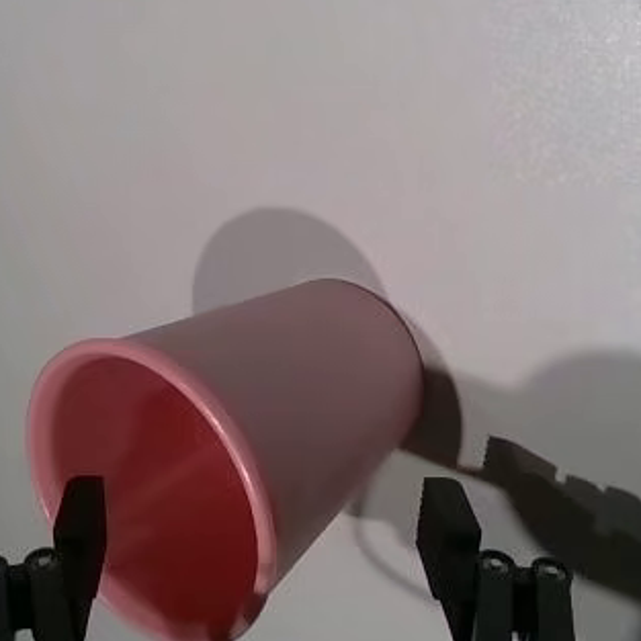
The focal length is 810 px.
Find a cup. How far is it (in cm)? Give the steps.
Position in the image: (279, 410)
Opposite edges: (107, 339), (329, 520)
Size in pixels = √((329 - 107)² + (520 - 339)²) = 286 px
Actual size ≈ 5.8 cm
Depth = focal length · actual size / size in pixels = 810 · 5.8 / 286 = 16.4 cm
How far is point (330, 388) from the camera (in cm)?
17.2
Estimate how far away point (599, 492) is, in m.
0.186
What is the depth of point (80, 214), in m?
0.277
